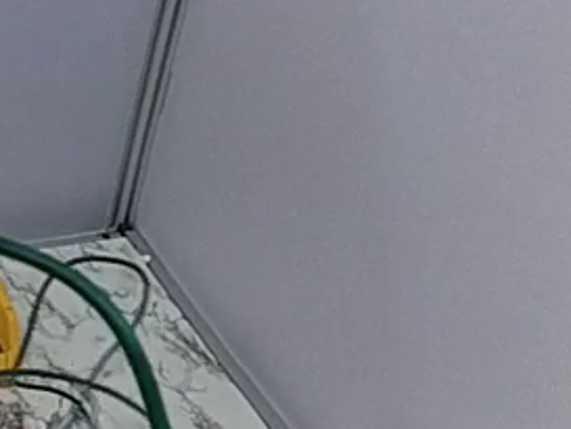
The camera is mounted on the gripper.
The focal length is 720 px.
The estimated depth of the point at column 544, row 258 from the camera is 59.4 centimeters.
The range from the camera to the point at column 11, row 168 is 97.3 centimeters.
Between the point at column 549, row 224 and the point at column 26, row 379, the more distant from the lens is the point at column 26, row 379.
